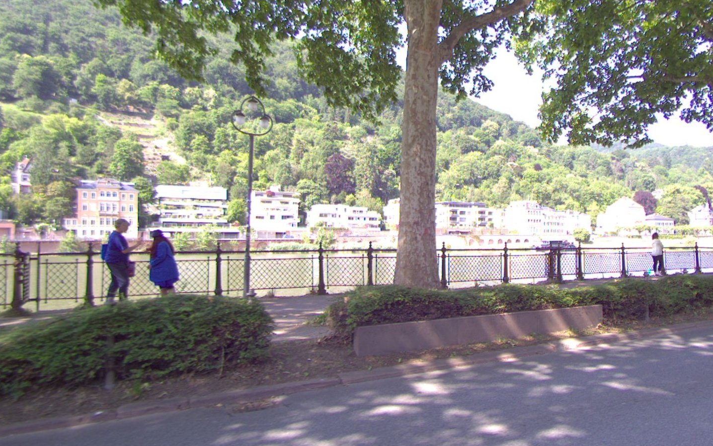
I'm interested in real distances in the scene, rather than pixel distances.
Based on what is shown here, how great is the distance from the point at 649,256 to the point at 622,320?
42.0ft

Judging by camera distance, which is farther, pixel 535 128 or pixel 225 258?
pixel 535 128

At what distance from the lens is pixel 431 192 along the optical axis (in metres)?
9.32

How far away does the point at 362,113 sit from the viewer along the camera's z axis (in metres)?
17.1

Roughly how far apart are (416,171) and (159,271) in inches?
223

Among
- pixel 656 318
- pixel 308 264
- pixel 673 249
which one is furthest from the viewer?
pixel 673 249

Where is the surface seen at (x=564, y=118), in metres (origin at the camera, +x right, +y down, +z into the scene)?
(9.38, -4.53, 21.22)

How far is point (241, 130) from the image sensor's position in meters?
9.23

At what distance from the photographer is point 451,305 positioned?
682cm

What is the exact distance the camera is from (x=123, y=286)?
10.1 metres

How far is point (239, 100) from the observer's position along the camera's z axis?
9179 mm

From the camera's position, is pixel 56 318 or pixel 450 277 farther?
pixel 450 277

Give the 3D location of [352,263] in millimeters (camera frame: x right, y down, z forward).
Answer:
(-87, 1009, 12681)

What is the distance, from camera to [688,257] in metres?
19.9

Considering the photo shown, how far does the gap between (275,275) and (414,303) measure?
6.37m

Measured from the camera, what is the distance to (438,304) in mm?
6692

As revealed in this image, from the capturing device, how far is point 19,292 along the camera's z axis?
9.76 meters

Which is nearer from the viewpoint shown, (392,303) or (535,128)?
(392,303)

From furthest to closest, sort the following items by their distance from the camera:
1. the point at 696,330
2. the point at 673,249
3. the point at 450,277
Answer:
the point at 673,249
the point at 450,277
the point at 696,330

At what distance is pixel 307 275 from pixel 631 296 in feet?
24.8

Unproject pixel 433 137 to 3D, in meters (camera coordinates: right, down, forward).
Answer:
(1.49, -1.56, 9.26)

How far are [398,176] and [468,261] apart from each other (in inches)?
227

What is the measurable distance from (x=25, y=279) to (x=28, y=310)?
2.76 ft
